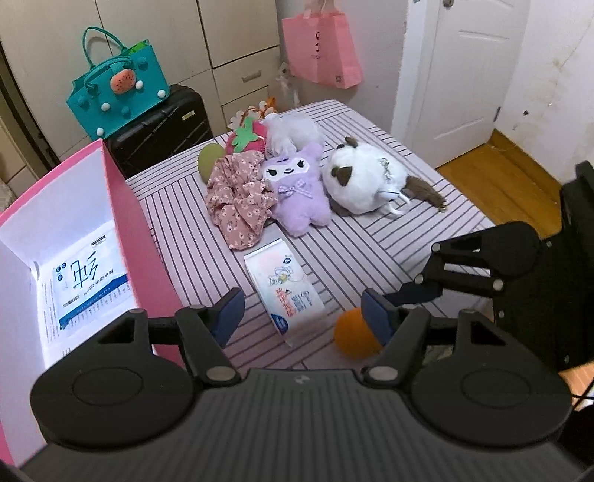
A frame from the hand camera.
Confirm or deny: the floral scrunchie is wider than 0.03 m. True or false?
true
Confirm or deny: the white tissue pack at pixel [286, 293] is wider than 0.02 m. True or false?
true
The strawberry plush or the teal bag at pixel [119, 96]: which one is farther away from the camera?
the teal bag
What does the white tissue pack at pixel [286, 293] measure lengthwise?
0.087 m
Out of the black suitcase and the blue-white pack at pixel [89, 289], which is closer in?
the blue-white pack
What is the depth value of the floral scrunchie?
0.239 m
